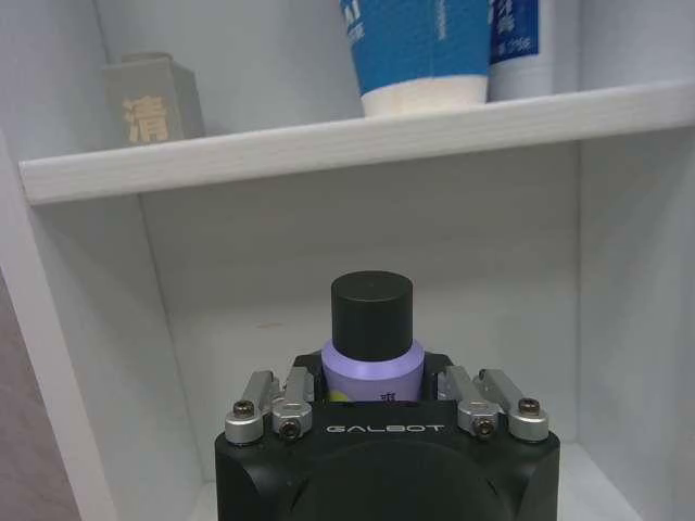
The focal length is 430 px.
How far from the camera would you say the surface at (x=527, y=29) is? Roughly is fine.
Estimated at 20 centimeters.

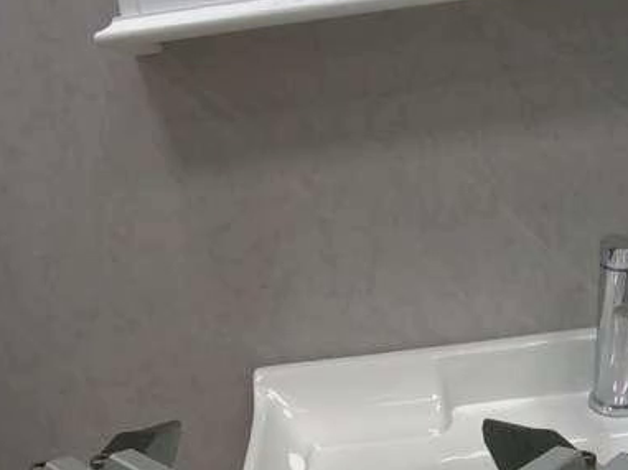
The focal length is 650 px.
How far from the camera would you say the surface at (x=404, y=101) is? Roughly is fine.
Estimated at 70 centimeters.

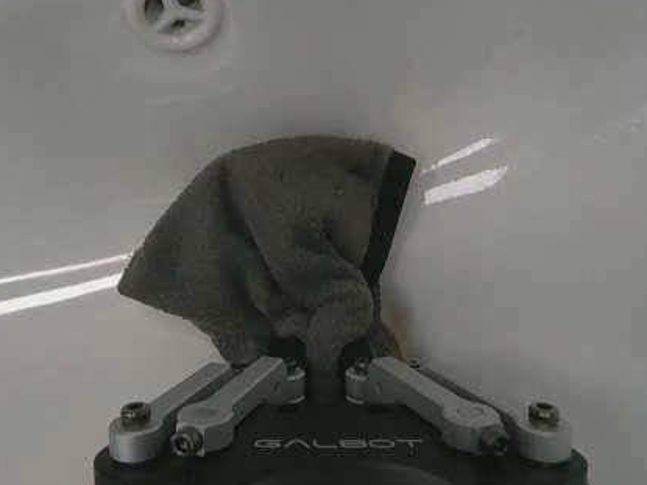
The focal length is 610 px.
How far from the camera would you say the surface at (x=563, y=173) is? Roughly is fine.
Estimated at 21 centimeters.

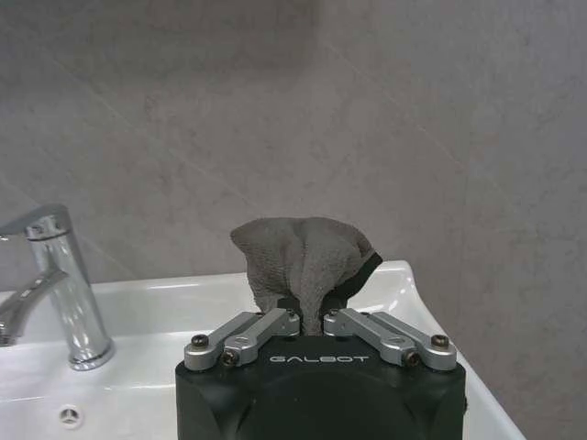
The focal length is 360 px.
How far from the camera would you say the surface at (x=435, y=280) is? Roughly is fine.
Estimated at 50 centimeters.

